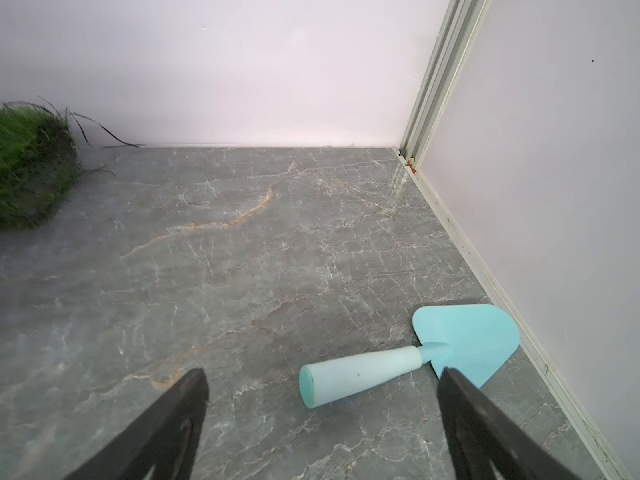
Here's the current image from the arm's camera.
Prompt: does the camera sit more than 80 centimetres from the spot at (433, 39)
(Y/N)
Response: N.

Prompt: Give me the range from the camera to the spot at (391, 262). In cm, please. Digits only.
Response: 30.5

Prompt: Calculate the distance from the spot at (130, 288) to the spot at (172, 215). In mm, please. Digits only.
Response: 90

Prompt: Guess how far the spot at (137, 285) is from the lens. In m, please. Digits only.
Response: 0.248

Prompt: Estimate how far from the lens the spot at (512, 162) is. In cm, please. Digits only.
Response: 33.0

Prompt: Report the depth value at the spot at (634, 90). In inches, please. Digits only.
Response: 8.8

